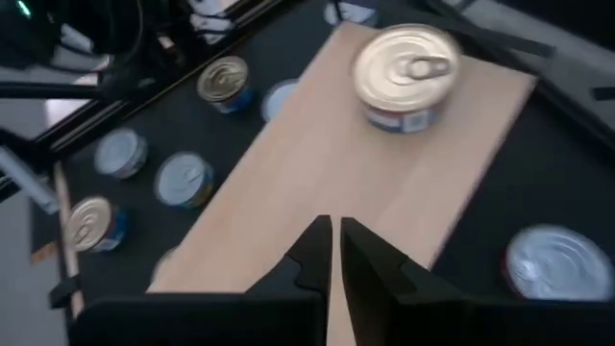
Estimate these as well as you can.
3.7cm of clearance, enough for the blue-labelled tin located at (97,226)?
Answer:
no
The blue-labelled tin located at (97,226) — depth?
Answer:
46.7cm
